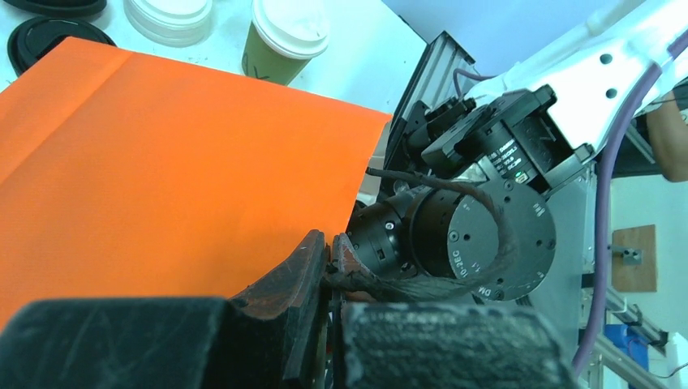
Q1. Depth of the point at (393, 272) from the viewer? Round it.
A1. The point at (393, 272) sits about 0.22 m away.

Q2. As seen in the photo, which lies farther from the camera: the point at (660, 336) or the point at (59, 223)?
A2. The point at (660, 336) is further.

Q3. Taking 0.1 m as the threshold, is the point at (317, 190) beyond it from the camera?
A3. Yes.

Q4. Judging by depth only, is the point at (350, 351) nearer to the viewer than the point at (299, 224)?
A4. Yes.

Q5. I need the actual distance from the point at (299, 224) to the point at (350, 351), not the on-screen one. Round it.
A5. I'd say 0.16 m.

